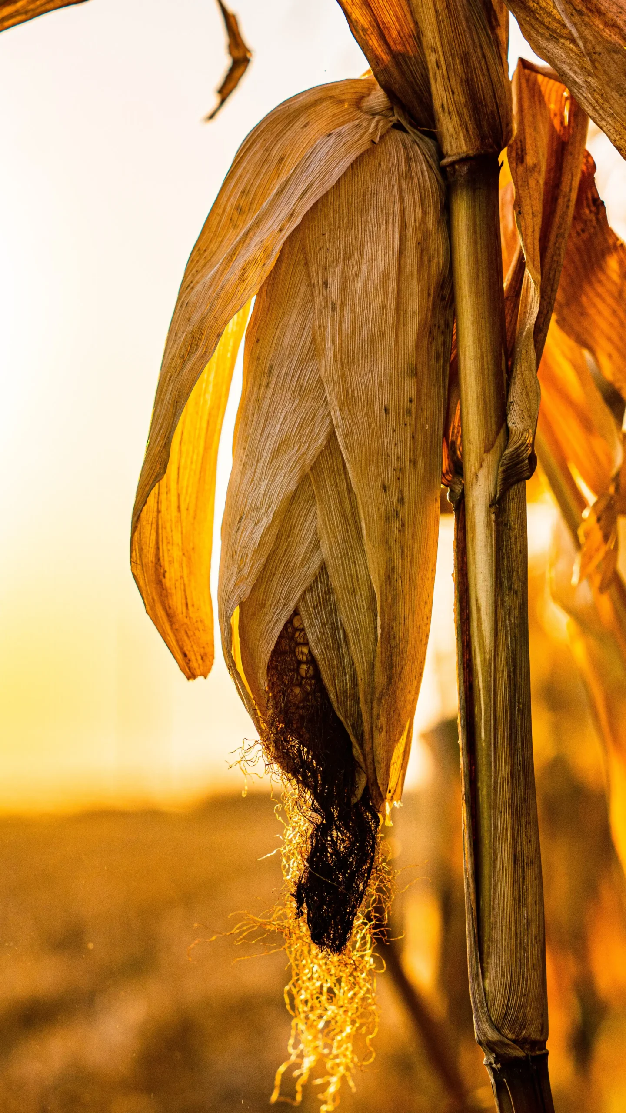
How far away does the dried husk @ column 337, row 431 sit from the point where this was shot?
About 28.9 cm.
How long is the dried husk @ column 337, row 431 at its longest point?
Roughly 22.0 cm at its longest.
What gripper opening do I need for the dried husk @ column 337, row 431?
Somewhere near 6.7 cm.
